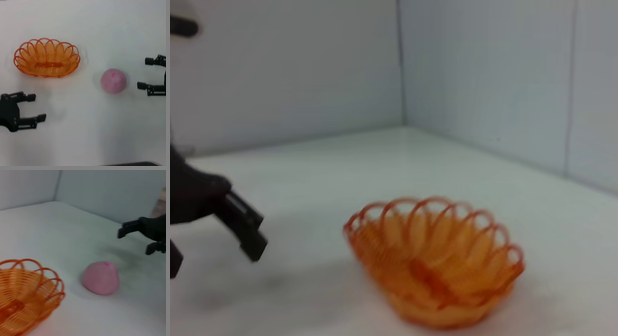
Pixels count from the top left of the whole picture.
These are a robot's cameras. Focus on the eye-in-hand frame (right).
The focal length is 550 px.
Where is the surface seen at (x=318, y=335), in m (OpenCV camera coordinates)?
(-0.053, 0.117, 0.382)

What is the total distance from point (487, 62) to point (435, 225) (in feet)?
1.229

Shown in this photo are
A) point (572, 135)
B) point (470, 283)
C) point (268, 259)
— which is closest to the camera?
point (470, 283)

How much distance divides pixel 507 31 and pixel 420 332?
0.484 m

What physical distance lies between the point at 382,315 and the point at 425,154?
0.450 metres

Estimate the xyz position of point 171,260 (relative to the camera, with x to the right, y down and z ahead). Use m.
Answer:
(-0.153, 0.064, 0.380)

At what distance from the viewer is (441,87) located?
903 mm

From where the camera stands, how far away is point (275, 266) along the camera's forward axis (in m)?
0.488

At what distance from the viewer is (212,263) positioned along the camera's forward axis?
50.0 centimetres

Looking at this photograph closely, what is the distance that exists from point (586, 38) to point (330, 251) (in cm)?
37.5

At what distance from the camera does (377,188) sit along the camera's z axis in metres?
0.684

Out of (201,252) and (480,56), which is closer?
(201,252)

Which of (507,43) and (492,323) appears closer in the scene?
(492,323)

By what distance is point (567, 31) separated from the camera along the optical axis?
648mm

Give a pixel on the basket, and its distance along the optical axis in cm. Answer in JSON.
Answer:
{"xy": [436, 259], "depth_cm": 46.3}

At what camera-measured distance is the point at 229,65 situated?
0.862m

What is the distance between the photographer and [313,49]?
91.9cm

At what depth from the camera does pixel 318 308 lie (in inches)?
16.40
